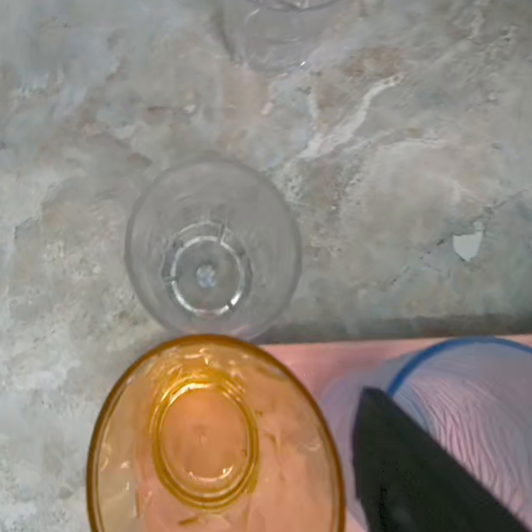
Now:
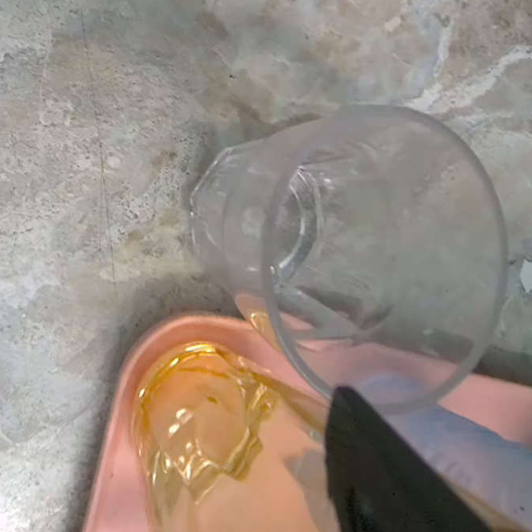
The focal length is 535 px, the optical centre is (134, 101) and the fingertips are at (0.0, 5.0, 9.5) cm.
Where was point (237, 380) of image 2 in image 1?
[223, 401]
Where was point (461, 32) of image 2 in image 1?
[324, 92]
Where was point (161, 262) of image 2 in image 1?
[146, 328]
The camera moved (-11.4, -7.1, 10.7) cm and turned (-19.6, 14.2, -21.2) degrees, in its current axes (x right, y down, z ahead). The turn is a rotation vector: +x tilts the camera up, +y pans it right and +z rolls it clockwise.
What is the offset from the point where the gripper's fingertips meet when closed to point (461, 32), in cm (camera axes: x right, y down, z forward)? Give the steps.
In image 1: (324, 92)
Lens distortion: small
With the camera's turn undone = (324, 92) rotated by (19.6, -14.2, 21.2) degrees = (215, -44)
Shift in x = 215 − 461 = -246 px
Pixels from centre = 215 − 134 = 81 px
Depth = (focal length × move right − pixels from centre × move ahead) ÷ shift = (535 × (-11.4) − 81 × 10.7) ÷ (-246) = (-6099 − 866.7) ÷ (-246) = -6965.7 ÷ (-246) = 28.3 cm
Right of the camera ≈ 17.3 cm
Down from the camera ≈ -3.4 cm
Offset = (right, down, depth) − fingertips = (17.3, -3.4, 28.3) − (0.0, 5.0, 9.5) = (17.3, -8.4, 18.8) cm
If I closed now, would that point be between the fingertips? no
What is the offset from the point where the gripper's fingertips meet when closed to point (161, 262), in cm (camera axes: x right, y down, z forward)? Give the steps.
In image 1: (146, 328)
Lens distortion: small
With the camera's turn undone = (146, 328) rotated by (19.6, -14.2, 21.2) degrees = (-31, 106)
Shift in x = -31 − 161 = -192 px
Pixels from centre = -31 − 134 = -165 px
Depth = (focal length × move right − pixels from centre × move ahead) ÷ shift = (535 × (-11.4) − (-165) × 10.7) ÷ (-192) = (-6099 − (-1765.5)) ÷ (-192) = -4333.5 ÷ (-192) = 22.6 cm
Right of the camera ≈ 1.1 cm
Down from the camera ≈ 6.4 cm
Offset = (right, down, depth) − fingertips = (1.1, 6.4, 22.6) − (0.0, 5.0, 9.5) = (1.1, 1.4, 13.1) cm
If I closed now, would that point be between the fingertips? no
